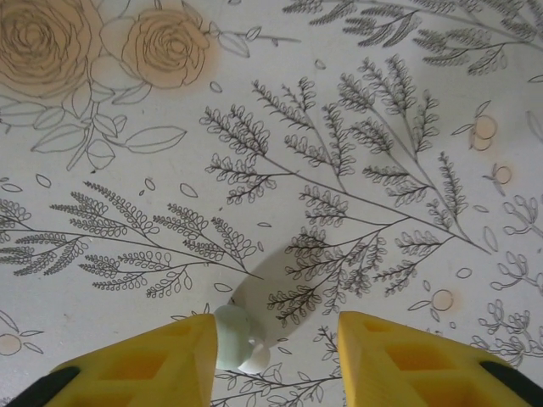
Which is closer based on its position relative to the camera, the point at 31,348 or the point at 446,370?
the point at 446,370

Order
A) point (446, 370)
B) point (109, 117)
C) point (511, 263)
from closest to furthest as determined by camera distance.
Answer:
1. point (446, 370)
2. point (109, 117)
3. point (511, 263)

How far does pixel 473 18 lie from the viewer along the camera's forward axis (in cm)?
12.3

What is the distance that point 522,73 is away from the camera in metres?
0.127

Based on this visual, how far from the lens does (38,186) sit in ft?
0.361

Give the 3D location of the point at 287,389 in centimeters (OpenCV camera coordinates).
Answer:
(0.5, 7.2, 12.7)

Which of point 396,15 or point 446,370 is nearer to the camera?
point 446,370

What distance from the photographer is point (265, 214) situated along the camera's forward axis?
0.393 feet

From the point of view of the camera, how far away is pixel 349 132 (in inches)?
4.76

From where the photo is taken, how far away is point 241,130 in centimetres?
11.6

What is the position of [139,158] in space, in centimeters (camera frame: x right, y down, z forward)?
(-4.6, -1.5, 11.3)

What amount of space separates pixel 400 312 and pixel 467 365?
7.0 cm

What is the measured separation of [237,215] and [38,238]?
68mm

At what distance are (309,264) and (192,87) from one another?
76mm

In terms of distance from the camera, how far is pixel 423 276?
12.9 centimetres

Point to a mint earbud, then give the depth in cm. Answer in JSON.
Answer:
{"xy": [238, 338], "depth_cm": 11.1}

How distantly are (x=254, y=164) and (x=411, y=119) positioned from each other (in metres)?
0.062

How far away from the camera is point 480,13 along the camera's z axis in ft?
0.403
